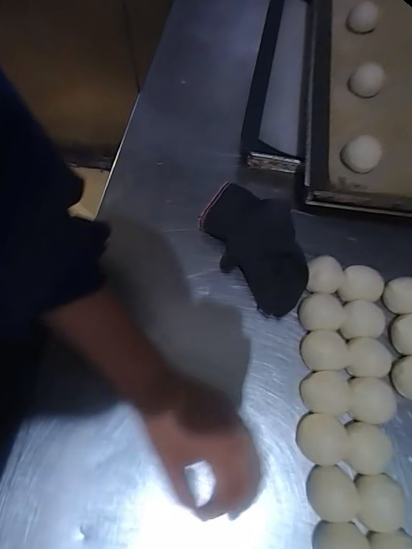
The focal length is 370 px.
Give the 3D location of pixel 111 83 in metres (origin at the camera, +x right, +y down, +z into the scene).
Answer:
(-0.278, -0.562, 1.096)

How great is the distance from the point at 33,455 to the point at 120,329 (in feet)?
0.50

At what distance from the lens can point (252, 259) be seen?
1.331 ft

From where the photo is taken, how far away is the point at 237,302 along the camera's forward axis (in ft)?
1.33

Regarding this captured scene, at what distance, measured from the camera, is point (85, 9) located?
0.89 m

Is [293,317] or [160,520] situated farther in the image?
[293,317]

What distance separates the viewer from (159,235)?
16.75 inches

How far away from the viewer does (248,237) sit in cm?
41.9

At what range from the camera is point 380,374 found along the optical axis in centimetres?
35.3

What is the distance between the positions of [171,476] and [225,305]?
171 millimetres

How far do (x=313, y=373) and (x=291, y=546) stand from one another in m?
0.15

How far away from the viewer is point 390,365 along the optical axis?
359 millimetres

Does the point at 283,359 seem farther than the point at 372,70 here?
No

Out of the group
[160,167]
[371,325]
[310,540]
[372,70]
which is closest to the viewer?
[310,540]

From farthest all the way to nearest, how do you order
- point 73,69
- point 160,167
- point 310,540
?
point 73,69
point 160,167
point 310,540

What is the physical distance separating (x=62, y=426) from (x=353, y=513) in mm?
272

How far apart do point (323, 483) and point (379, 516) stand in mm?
49

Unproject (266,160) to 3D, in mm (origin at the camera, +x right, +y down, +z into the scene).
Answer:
(74, -138, 454)

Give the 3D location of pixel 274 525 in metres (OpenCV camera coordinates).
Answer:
(0.060, 0.220, 0.327)

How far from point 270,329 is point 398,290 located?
5.32 inches

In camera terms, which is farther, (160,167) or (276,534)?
(160,167)

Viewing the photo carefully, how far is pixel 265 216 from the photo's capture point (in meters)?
0.42

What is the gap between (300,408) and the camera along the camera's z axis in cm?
35.8
